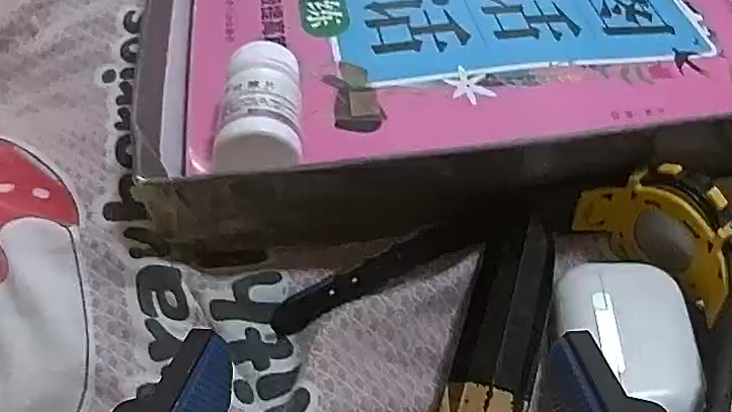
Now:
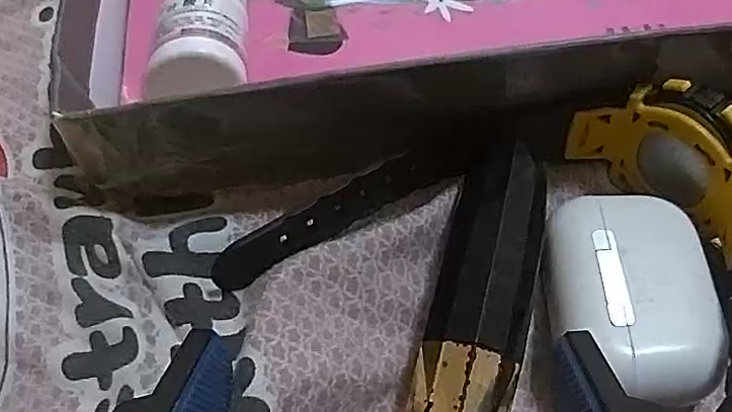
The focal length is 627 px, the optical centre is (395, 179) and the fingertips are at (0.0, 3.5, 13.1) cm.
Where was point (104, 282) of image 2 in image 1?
[174, 324]
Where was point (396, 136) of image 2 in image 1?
[428, 208]
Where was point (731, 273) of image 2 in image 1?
[710, 331]
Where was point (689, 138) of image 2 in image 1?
[678, 214]
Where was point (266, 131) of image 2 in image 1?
[316, 200]
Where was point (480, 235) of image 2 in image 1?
[498, 293]
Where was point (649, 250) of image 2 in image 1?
[640, 310]
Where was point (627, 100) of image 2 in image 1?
[626, 181]
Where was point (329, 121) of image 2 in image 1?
[371, 194]
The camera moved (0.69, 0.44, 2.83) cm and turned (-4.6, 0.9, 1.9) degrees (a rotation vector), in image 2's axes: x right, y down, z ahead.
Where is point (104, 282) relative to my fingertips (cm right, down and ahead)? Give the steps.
In image 1: (174, 324)
Lens distortion: too large to triangulate
Estimated depth ~ 13.9 cm
Right of the camera ~ -7.1 cm
Down from the camera ~ 2.5 cm
Offset = (right, down, depth) - fingertips = (-7.1, 2.5, 13.9) - (0.0, 3.5, 13.1) = (-7.1, -1.0, 0.8) cm
Between the fingers? no
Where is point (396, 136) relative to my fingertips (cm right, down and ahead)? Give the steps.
In image 1: (428, 208)
Lens distortion: small
Without the rotation = (428, 208) rotated by (4.6, -0.9, -1.9) degrees = (418, 157)
Shift in x = 418 - 396 = 22 px
Pixels from centre = 418 - 395 = 23 px
Depth = (focal length * move right - pixels from centre * move ahead) / shift = (627 * 0.69 - 23 * 2.83) / 22 = (432.63 - 65.09) / 22 = 367.54 / 22 = 16.7 cm
Right of the camera = (x - centre x) * depth / focal length = (396 - 395) * 16.7 / 627 = 0.0 cm
Down from the camera = (y - centre y) * depth / focal length = (136 - 179) * 16.7 / 627 = -1.1 cm
Offset = (right, down, depth) - fingertips = (0.0, -1.1, 16.7) - (0.0, 3.5, 13.1) = (0.0, -4.6, 3.6) cm
Between the fingers? no
